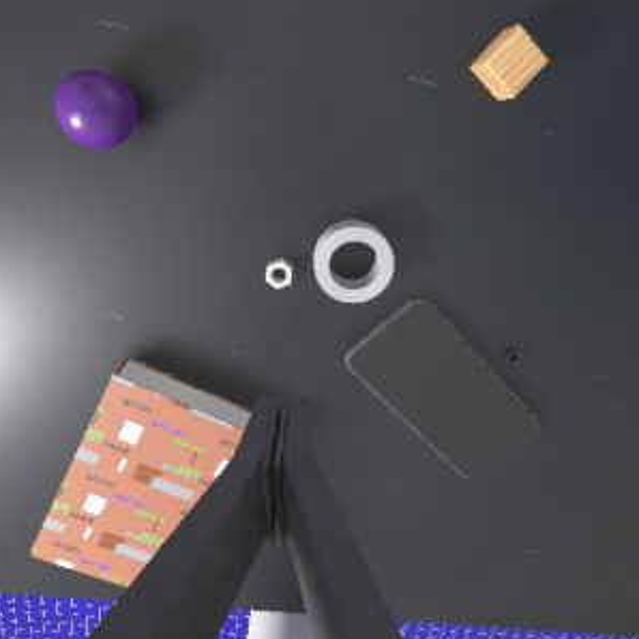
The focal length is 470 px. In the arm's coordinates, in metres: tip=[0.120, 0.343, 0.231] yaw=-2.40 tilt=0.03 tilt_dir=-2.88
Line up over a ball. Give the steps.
Ball: pixel (95, 108)
Spot straight below the gripper: (302, 225)
Error right in the picture ≈ -0.101 m
Error up in the picture ≈ 0.070 m
Picture right, in the arm's axes = (cos(yaw), sin(yaw)) = (cos(-2.40), sin(-2.40)) = (-0.737, -0.675)
Picture up, in the arm's axes = (-sin(yaw), cos(yaw)) = (0.675, -0.737)
Move = error right * picture right + error up * picture up = -0.101 * (-0.737, -0.675) + 0.070 * (0.675, -0.737) = (0.122, 0.017) m
New position = tip + move = (0.120, 0.343) + (0.122, 0.017) = (0.242, 0.360) m
Length of the move = sqrt(0.122^2 + 0.017^2) = 0.123 m
Already lined up (within 0.02 m)? 0.123 >= 0.02, so no
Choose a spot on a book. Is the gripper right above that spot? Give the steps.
Book: pixel (138, 472)
Spot straight below the gripper: (302, 225)
Error right in the picture ≈ -0.118 m
Error up in the picture ≈ -0.171 m
Picture right, in the arm's axes = (cos(yaw), sin(yaw)) = (cos(-2.40), sin(-2.40)) = (-0.737, -0.675)
Picture up, in the arm's axes = (-sin(yaw), cos(yaw)) = (0.675, -0.737)
Move = error right * picture right + error up * picture up = -0.118 * (-0.737, -0.675) + (-0.171) * (0.675, -0.737) = (-0.028, 0.206) m
New position = tip + move = (0.120, 0.343) + (-0.028, 0.206) = (0.092, 0.549) m
Length of the move = sqrt((-0.028)^2 + 0.206^2) = 0.208 m
Lined up (within 0.02 m)? 0.208 >= 0.02, so no
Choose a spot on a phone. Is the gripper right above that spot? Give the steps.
Phone: pixel (442, 389)
Spot straight below the gripper: (302, 225)
Error right in the picture ≈ 0.099 m
Error up in the picture ≈ -0.119 m
Picture right, in the arm's axes = (cos(yaw), sin(yaw)) = (cos(-2.40), sin(-2.40)) = (-0.737, -0.675)
Picture up, in the arm's axes = (-sin(yaw), cos(yaw)) = (0.675, -0.737)
Move = error right * picture right + error up * picture up = 0.099 * (-0.737, -0.675) + (-0.119) * (0.675, -0.737) = (-0.153, 0.021) m
New position = tip + move = (0.120, 0.343) + (-0.153, 0.021) = (-0.033, 0.364) m
Length of the move = sqrt((-0.153)^2 + 0.021^2) = 0.154 m
Lined up (within 0.02 m)? 0.154 >= 0.02, so no
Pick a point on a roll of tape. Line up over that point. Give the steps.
Roll of tape: pixel (369, 279)
Spot straight below the gripper: (302, 225)
Error right in the picture ≈ 0.043 m
Error up in the picture ≈ -0.033 m
Picture right, in the arm's axes = (cos(yaw), sin(yaw)) = (cos(-2.40), sin(-2.40)) = (-0.737, -0.675)
Picture up, in the arm's axes = (-sin(yaw), cos(yaw)) = (0.675, -0.737)
Move = error right * picture right + error up * picture up = 0.043 * (-0.737, -0.675) + (-0.033) * (0.675, -0.737) = (-0.054, -0.005) m
New position = tip + move = (0.120, 0.343) + (-0.054, -0.005) = (0.066, 0.338) m
Length of the move = sqrt((-0.054)^2 + (-0.005)^2) = 0.054 m
Already lined up (within 0.02 m)? 0.054 >= 0.02, so no
